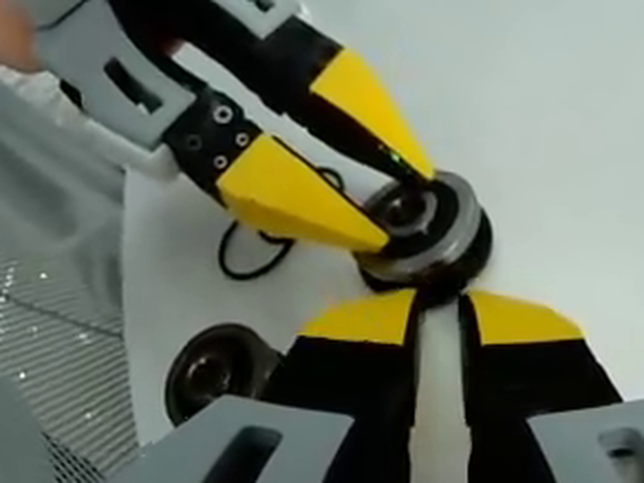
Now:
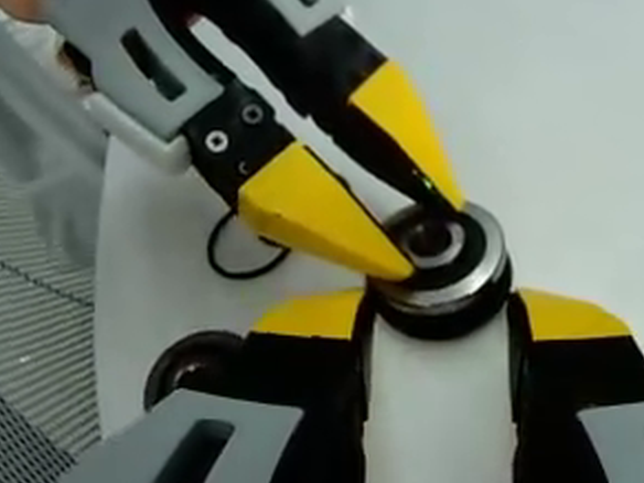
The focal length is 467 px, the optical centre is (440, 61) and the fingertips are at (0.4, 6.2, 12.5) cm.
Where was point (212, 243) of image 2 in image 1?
[222, 250]
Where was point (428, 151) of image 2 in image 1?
[392, 126]
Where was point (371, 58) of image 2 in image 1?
[327, 49]
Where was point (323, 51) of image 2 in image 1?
[284, 50]
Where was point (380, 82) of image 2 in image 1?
[337, 69]
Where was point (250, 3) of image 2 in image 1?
[215, 18]
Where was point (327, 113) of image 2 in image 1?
[296, 106]
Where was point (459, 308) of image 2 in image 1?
[437, 272]
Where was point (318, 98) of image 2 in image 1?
[285, 93]
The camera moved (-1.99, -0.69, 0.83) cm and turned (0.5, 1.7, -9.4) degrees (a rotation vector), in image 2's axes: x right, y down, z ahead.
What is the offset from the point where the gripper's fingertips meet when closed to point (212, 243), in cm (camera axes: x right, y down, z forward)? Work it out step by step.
Match in image 1: (222, 250)
Lens distortion: too large to triangulate
Depth by eye ~ 16.3 cm
Right of the camera ~ -9.2 cm
Down from the camera ~ 7.4 cm
From the fingertips = (right, down, depth) - fingertips = (-9.2, 7.4, 16.3) - (0.4, 6.2, 12.5) = (-9.6, 1.2, 3.8) cm
Would the fingertips close on that exact spot? no
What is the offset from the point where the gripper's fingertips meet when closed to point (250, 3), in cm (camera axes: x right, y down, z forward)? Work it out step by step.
Match in image 1: (215, 18)
Lens distortion: too large to triangulate
Depth by eye ~ 13.1 cm
Right of the camera ~ -5.7 cm
Down from the camera ~ -1.7 cm
From the fingertips = (right, down, depth) - fingertips = (-5.7, -1.7, 13.1) - (0.4, 6.2, 12.5) = (-6.1, -7.9, 0.6) cm
Would the fingertips close on that exact spot? no
